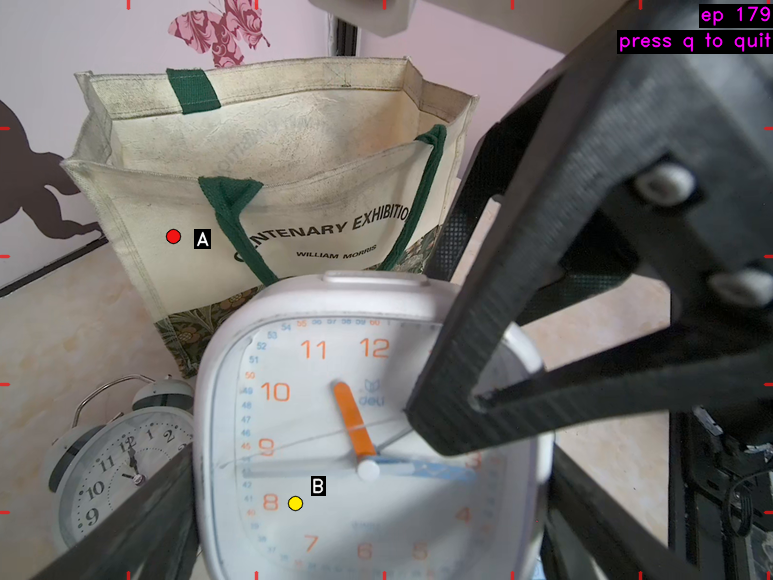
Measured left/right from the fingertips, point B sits 1.6 cm to the left.
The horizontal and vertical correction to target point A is 13.7 cm to the left and 0.6 cm up.
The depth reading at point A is 23.8 cm.
